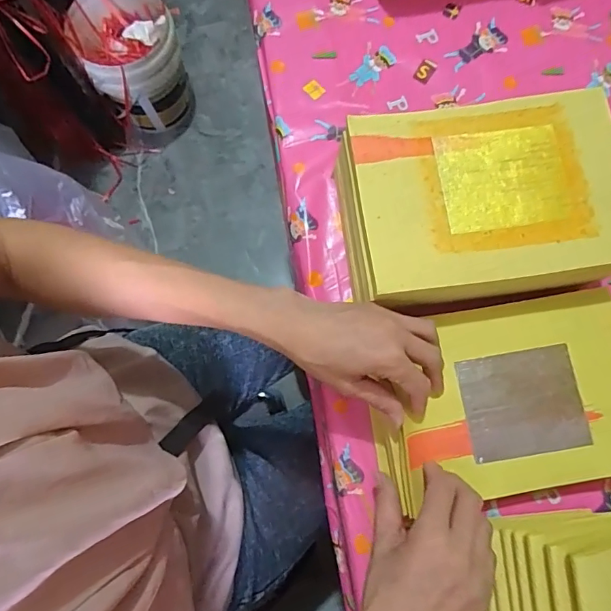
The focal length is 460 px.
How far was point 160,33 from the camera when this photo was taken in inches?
43.39

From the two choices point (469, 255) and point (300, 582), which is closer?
point (469, 255)

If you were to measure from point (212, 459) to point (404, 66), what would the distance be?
0.480 meters

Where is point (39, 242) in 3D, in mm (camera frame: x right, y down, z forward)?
(-188, -45, 335)

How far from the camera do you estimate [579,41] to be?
511mm

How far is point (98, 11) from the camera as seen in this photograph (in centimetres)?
117.3

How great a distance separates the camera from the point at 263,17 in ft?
1.726

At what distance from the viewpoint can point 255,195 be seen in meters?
1.275

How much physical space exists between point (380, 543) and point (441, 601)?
0.185 feet

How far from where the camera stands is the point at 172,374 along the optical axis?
21.04 inches

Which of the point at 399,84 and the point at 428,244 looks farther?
the point at 399,84

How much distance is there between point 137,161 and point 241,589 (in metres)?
1.167

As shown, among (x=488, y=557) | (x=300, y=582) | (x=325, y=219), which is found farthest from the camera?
(x=300, y=582)

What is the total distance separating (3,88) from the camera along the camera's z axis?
1.281 meters

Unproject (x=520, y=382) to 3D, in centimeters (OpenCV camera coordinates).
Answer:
(19.3, 6.9, 40.3)

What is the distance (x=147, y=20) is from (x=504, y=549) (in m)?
1.328

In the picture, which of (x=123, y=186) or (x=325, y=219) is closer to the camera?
(x=325, y=219)

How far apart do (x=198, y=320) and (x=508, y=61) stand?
0.445 m

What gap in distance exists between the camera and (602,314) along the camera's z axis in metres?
0.408

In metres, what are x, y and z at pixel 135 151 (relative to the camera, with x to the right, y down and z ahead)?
(-0.480, -0.435, 1.329)

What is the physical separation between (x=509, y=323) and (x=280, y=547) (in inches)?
14.03

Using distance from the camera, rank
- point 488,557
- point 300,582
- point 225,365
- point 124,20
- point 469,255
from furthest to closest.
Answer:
point 124,20 → point 300,582 → point 225,365 → point 469,255 → point 488,557

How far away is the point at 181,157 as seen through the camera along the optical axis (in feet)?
4.412
